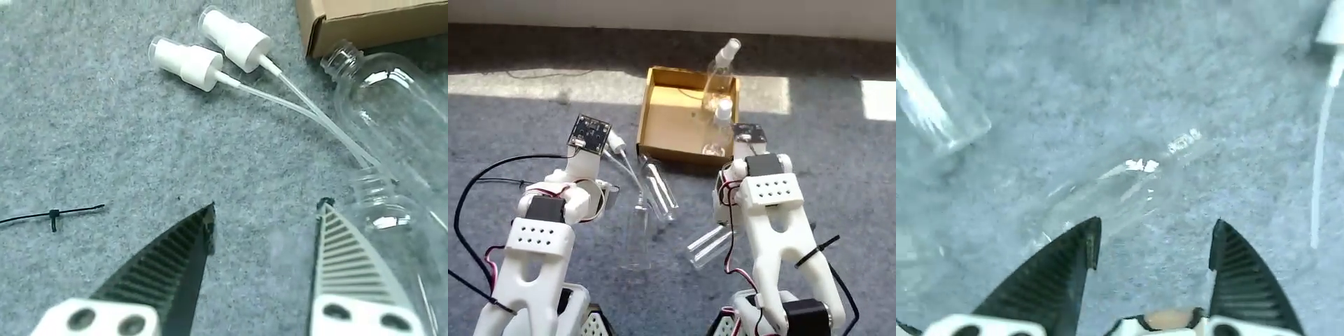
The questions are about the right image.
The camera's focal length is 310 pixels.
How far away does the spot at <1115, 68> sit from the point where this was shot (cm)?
14.8 centimeters
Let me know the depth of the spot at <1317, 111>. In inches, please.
6.1 inches
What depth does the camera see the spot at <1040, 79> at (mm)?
152 millimeters
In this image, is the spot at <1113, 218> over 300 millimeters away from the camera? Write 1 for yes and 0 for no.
0
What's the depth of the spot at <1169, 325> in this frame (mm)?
217 millimeters
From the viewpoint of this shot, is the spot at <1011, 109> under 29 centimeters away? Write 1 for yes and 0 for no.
1
